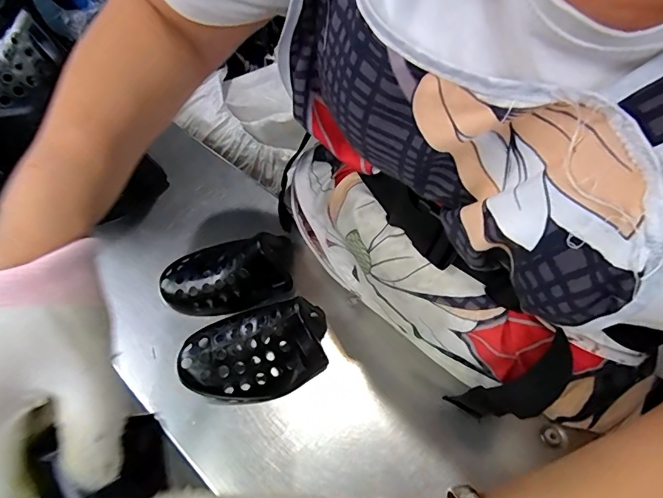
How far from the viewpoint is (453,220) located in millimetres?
229

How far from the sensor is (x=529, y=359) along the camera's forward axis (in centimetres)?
28.1

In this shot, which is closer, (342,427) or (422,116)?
(422,116)

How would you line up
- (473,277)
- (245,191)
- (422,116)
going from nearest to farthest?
(422,116)
(473,277)
(245,191)

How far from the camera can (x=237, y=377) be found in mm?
370

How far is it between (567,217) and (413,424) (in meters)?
0.240

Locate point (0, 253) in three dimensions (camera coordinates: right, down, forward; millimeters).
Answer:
(-144, 2, 191)

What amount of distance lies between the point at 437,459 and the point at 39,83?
451 mm

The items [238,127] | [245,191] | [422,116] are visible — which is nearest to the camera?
[422,116]

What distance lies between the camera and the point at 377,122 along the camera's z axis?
22.2 centimetres

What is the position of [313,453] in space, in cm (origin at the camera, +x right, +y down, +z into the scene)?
(-1.4, 16.4, 35.2)

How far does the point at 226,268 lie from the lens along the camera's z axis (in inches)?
16.13

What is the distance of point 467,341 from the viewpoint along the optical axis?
29.9 centimetres

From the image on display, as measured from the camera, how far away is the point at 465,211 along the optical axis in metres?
0.221

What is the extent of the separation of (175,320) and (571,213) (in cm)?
36.3

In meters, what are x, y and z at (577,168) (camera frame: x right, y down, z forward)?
(0.093, -0.030, 0.166)

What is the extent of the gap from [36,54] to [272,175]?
43.8 centimetres

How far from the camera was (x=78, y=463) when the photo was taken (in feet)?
0.608

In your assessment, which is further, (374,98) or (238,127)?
(238,127)

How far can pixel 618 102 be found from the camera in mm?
154

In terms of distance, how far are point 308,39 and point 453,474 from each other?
313 mm

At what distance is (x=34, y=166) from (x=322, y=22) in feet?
0.533

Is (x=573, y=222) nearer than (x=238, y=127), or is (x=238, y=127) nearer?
(x=573, y=222)
